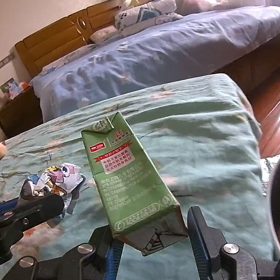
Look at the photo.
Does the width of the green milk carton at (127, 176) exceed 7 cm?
nope
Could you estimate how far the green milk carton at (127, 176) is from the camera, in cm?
10.3 cm
